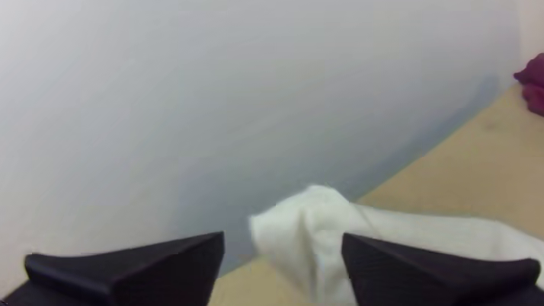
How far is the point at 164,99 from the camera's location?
1.038 feet

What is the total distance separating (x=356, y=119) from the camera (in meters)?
0.421

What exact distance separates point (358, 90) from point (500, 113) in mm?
271

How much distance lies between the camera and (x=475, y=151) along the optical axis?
0.291m

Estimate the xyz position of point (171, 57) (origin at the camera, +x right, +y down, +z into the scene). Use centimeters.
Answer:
(-12.7, -12.2, 30.1)

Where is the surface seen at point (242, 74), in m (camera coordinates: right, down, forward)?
(-0.039, -0.105, 0.339)

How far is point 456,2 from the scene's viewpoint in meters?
0.398

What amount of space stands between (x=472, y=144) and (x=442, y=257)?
358 millimetres

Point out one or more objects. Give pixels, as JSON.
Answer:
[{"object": "shirt", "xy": [315, 224]}]

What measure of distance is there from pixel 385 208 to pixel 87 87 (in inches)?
15.93

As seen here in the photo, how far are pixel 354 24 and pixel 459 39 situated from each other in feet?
0.997

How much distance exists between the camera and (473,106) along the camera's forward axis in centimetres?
52.5

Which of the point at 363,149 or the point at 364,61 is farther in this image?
the point at 363,149

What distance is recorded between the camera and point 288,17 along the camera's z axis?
0.327m

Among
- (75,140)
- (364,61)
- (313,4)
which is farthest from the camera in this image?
(364,61)

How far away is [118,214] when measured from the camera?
344 millimetres

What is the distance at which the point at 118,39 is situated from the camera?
0.267 metres

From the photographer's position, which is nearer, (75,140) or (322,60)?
(75,140)
